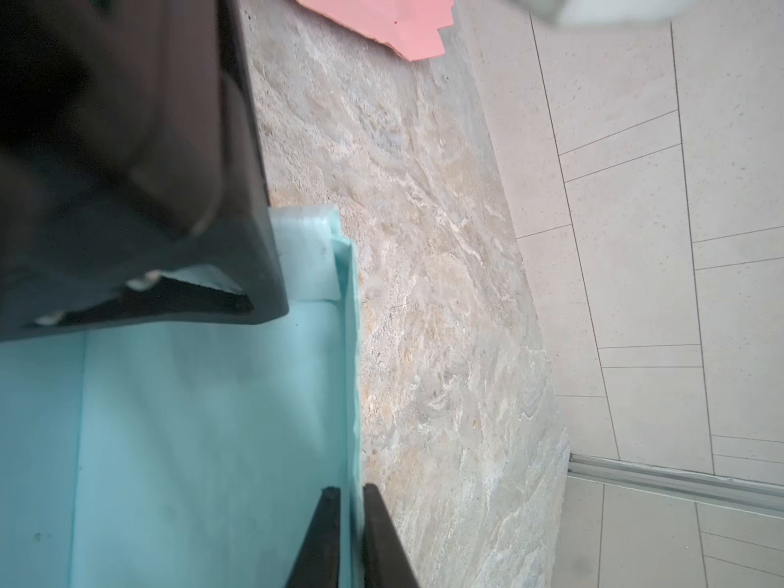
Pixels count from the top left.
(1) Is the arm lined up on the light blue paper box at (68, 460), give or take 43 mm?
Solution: No.
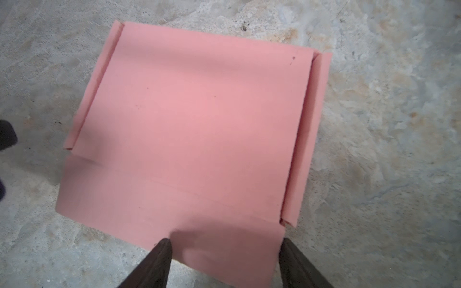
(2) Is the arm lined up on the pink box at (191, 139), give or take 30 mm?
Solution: No.
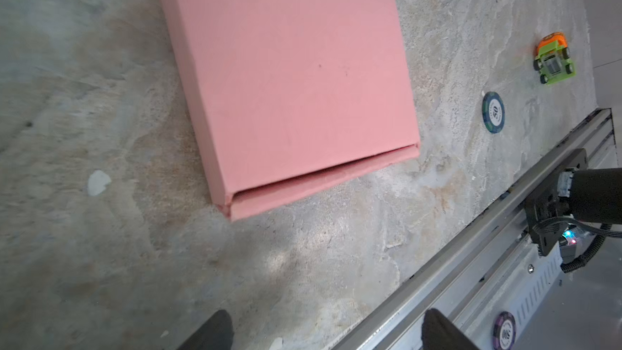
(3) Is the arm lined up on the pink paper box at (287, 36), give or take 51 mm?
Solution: No.
